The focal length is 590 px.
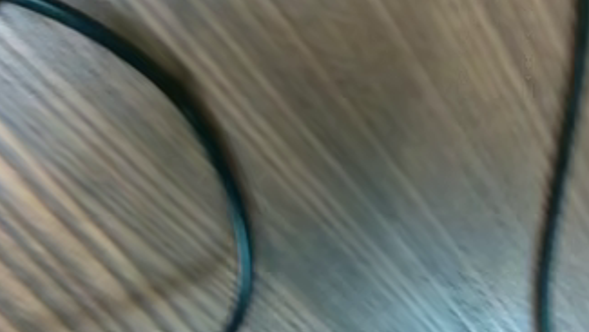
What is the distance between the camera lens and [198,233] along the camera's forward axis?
129mm

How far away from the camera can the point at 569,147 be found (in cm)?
13.5

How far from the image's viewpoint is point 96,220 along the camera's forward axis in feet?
0.407

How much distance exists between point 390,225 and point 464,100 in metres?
0.033

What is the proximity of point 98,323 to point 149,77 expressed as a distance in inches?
2.30

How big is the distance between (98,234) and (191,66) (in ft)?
0.134

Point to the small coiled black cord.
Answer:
(238,229)

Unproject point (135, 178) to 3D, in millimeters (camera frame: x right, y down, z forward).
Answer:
(-32, 3, 122)

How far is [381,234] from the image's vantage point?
0.447 ft

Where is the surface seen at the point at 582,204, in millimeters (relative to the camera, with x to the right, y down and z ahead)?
(73, 10, 142)

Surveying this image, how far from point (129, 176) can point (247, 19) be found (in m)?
0.039

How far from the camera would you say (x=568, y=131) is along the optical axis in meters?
0.133

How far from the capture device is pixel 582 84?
12.9cm

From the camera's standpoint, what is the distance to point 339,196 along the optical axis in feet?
0.429

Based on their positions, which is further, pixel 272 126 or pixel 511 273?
pixel 511 273

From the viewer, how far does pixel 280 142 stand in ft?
0.404

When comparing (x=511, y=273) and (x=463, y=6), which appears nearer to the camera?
(x=463, y=6)
